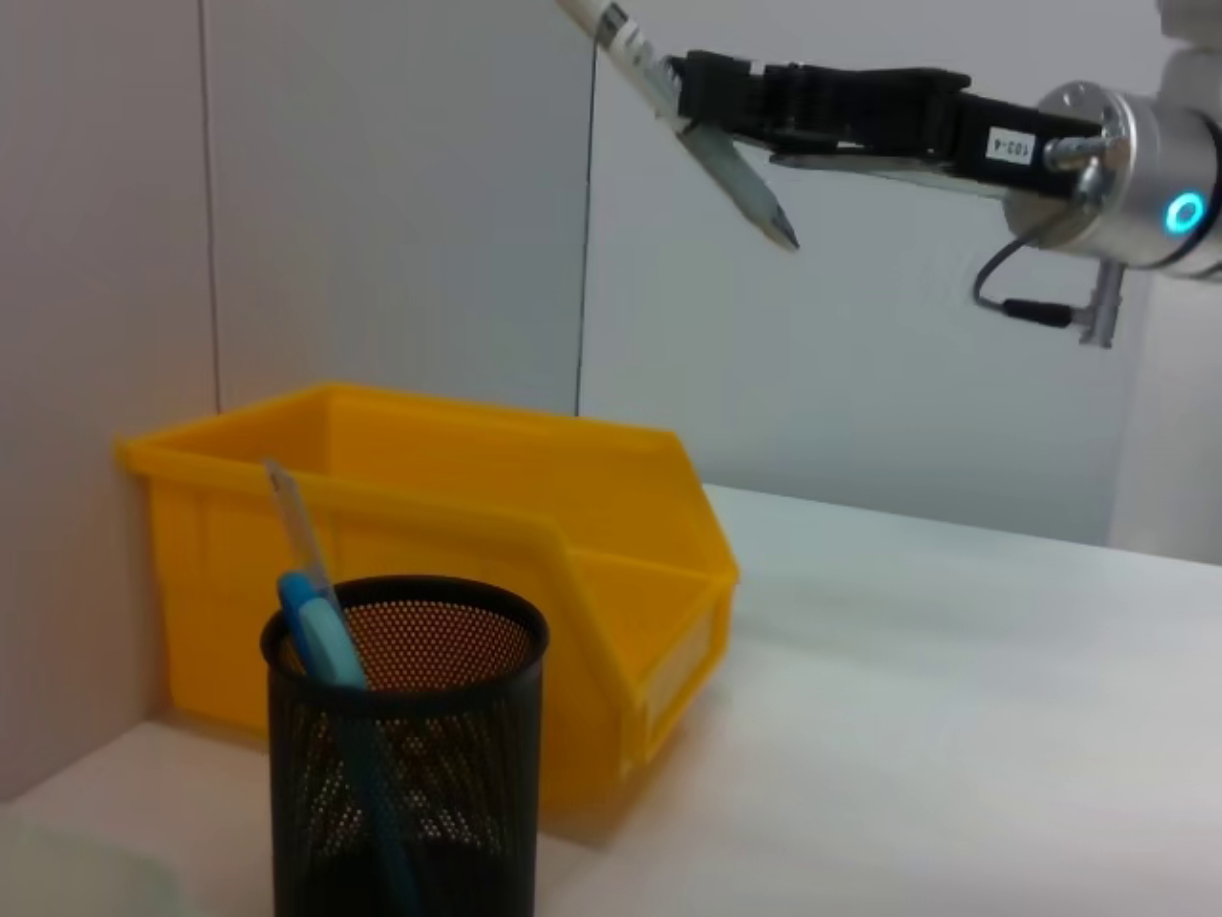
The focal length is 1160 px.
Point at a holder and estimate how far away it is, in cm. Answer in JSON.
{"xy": [405, 747], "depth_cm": 31.2}
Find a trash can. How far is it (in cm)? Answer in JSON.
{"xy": [442, 518], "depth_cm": 40.7}
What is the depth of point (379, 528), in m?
0.420
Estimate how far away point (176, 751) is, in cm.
46.9
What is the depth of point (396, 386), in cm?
63.8
